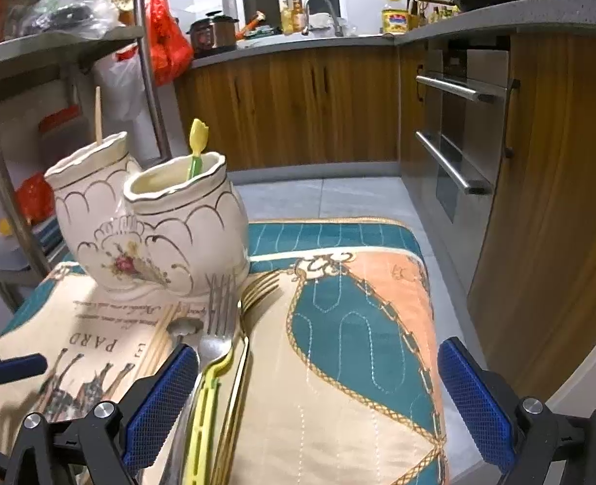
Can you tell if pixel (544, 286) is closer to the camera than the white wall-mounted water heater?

no white wall-mounted water heater in this image

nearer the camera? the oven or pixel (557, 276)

pixel (557, 276)

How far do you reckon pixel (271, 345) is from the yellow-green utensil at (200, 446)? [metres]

0.081 metres

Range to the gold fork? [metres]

0.198 metres

